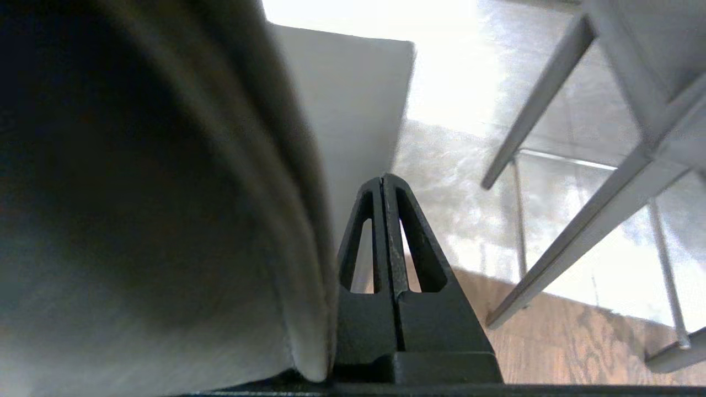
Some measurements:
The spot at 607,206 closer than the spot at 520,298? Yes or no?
Yes.
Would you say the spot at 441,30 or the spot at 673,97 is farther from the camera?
The spot at 441,30 lies farther out.
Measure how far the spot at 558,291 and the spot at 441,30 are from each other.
126.2 centimeters
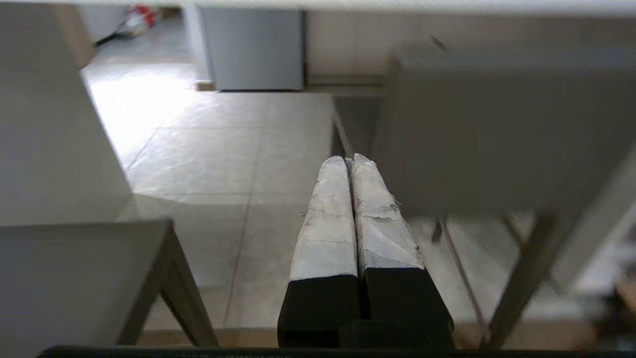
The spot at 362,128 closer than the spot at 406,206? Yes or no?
No.
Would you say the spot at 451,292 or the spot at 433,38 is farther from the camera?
The spot at 433,38 lies farther out.
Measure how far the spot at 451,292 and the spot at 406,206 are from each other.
69.4 centimeters
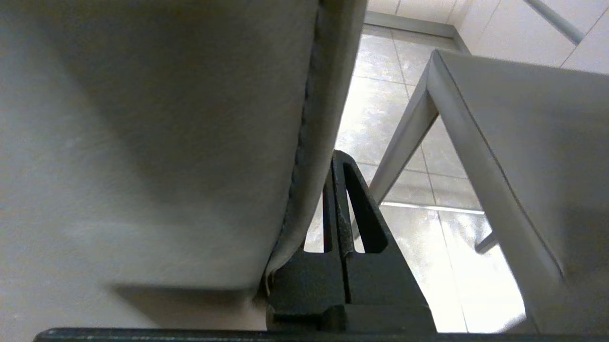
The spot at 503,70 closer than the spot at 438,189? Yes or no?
Yes.
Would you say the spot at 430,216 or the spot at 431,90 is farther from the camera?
The spot at 430,216 lies farther out.
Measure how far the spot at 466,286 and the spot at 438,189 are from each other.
32.8 centimeters
